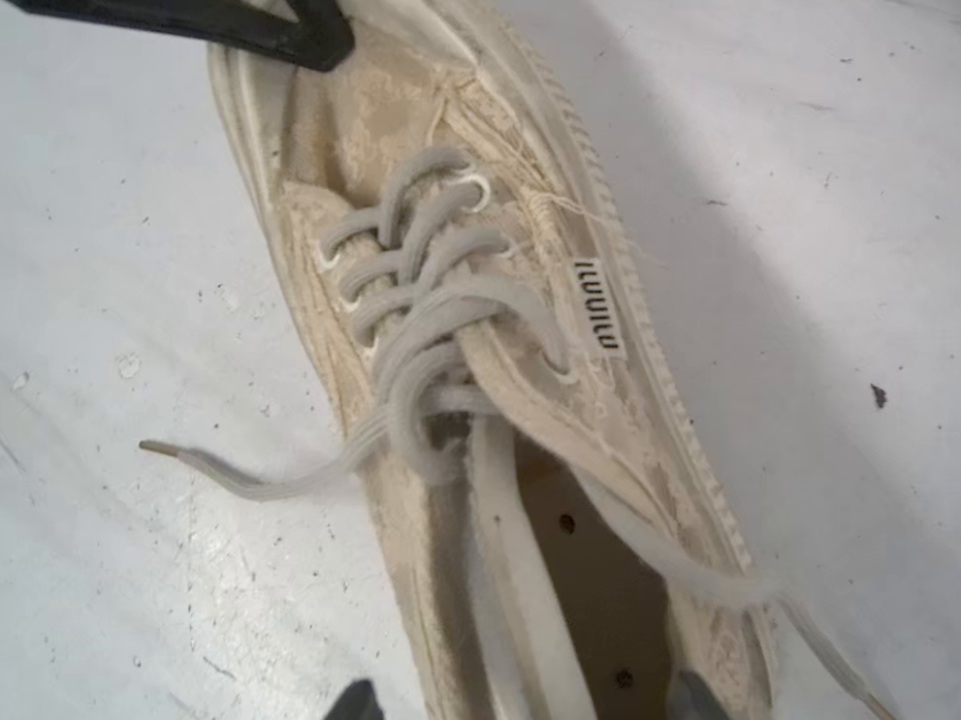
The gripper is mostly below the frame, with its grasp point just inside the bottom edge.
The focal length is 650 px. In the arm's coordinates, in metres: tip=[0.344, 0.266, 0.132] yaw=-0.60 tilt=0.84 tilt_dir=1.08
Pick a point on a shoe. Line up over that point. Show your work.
Shoe: pixel (361, 147)
Where the gripper would land: (541, 694)
Offset right in the image: about -0.055 m
Offset up in the image: about 0.132 m
Image right, in the arm's axes = (cos(yaw), sin(yaw)) = (cos(-0.60), sin(-0.60)) = (0.825, -0.565)
Image up, in the arm's axes = (-sin(yaw), cos(yaw)) = (0.565, 0.825)
Move = offset right * image right + offset up * image up = -0.055 * (0.825, -0.565) + 0.132 * (0.565, 0.825) = (0.029, 0.140) m
Target = tip + move = (0.344, 0.266) + (0.029, 0.140) = (0.373, 0.406) m
Length of the move = sqrt(0.029^2 + 0.140^2) = 0.143 m
Lined up before the move (within 0.02 m)? 0.143 >= 0.02, so no
